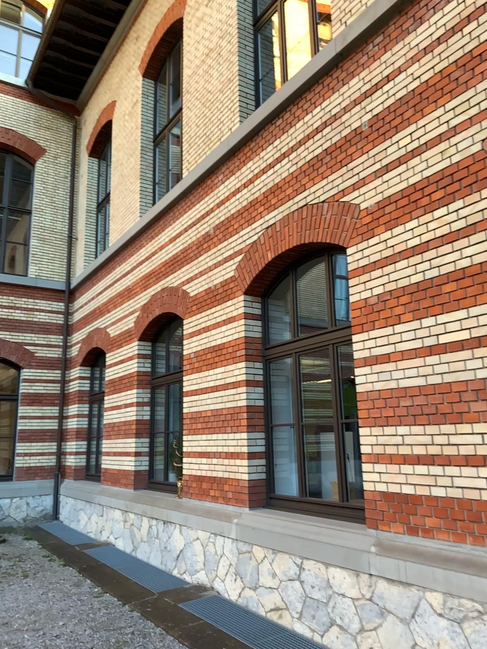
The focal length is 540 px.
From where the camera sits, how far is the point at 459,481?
3607 mm

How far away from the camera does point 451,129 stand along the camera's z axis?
12.9 feet

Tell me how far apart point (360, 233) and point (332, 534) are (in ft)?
8.37

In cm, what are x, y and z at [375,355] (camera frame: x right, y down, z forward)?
(107, 30, 435)

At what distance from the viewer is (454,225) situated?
385cm

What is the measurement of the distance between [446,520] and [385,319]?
153cm

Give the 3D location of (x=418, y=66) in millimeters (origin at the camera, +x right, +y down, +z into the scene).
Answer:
(1401, -2003, 4289)

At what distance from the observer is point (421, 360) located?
3.96 m

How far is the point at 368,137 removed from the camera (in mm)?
4664

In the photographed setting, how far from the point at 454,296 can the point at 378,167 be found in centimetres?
139

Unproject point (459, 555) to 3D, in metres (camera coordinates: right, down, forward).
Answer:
(1.41, 1.55, 3.51)

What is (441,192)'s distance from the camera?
397 centimetres

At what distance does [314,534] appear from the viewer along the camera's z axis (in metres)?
4.61

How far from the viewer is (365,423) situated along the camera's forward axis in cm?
436

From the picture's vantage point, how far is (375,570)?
13.1 ft
